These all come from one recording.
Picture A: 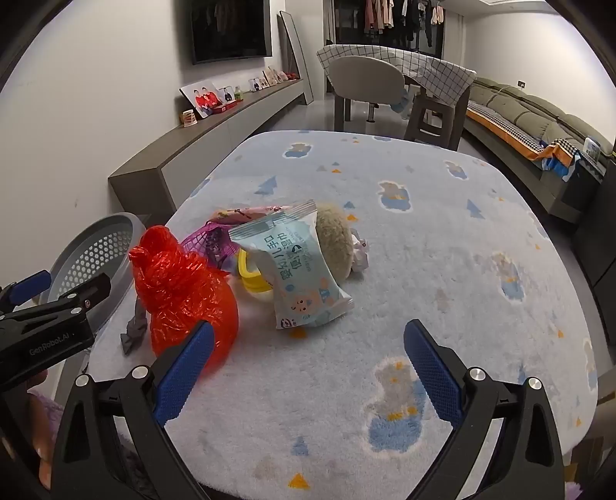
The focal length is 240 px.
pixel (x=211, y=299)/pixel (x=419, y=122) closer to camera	pixel (x=211, y=299)
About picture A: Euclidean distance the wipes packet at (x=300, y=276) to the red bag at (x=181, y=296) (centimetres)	9
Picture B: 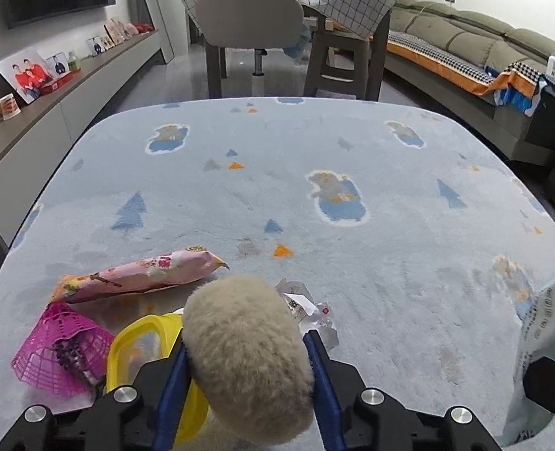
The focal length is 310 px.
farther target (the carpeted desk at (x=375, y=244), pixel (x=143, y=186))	pixel (x=143, y=186)
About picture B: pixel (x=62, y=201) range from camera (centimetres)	29
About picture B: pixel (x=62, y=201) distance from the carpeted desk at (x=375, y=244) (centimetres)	33
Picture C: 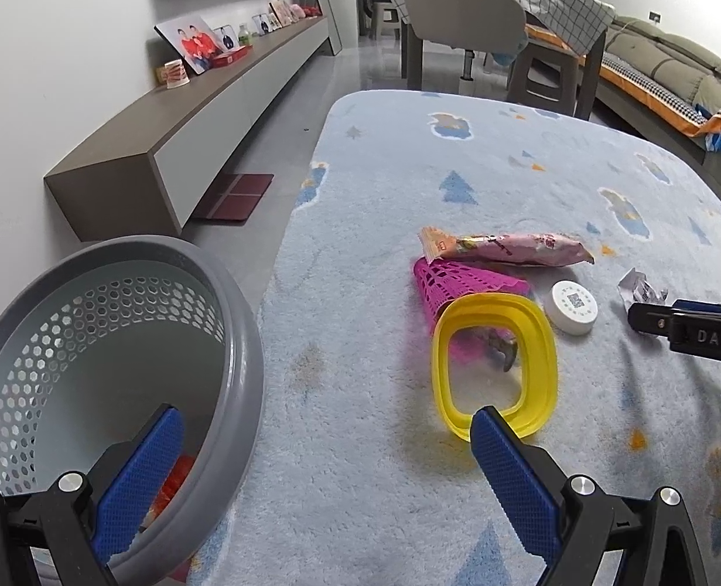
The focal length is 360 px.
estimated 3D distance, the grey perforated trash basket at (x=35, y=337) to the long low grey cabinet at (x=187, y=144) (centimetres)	57
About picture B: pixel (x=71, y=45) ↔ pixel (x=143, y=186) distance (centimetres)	174
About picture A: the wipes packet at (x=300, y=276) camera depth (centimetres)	18
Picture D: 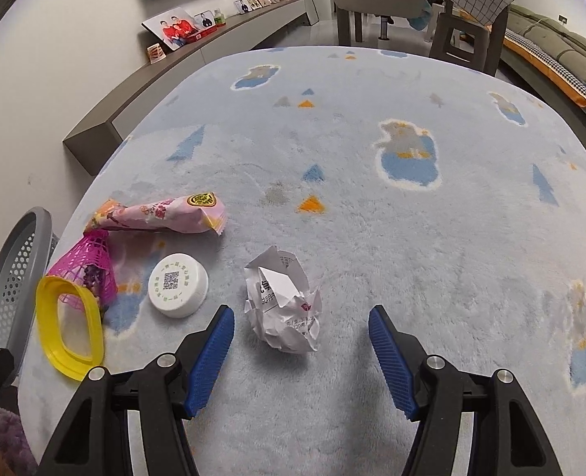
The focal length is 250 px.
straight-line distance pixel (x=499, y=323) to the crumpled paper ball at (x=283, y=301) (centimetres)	13
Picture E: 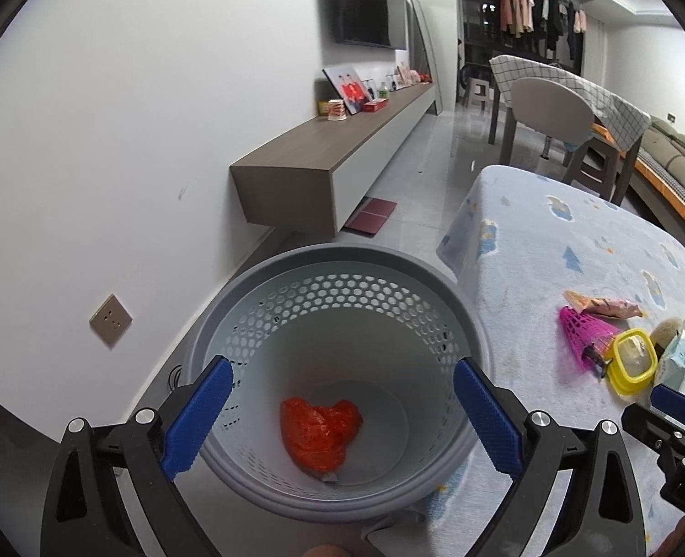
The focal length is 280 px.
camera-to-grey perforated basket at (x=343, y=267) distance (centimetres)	32
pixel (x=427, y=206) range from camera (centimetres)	120
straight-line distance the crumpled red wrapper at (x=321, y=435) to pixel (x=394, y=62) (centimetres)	256
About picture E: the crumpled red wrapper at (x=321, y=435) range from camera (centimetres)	32
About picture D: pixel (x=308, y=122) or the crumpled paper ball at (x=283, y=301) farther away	pixel (x=308, y=122)
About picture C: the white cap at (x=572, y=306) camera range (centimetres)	21
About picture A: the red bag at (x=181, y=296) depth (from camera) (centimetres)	16
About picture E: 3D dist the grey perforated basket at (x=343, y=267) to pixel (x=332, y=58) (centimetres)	123
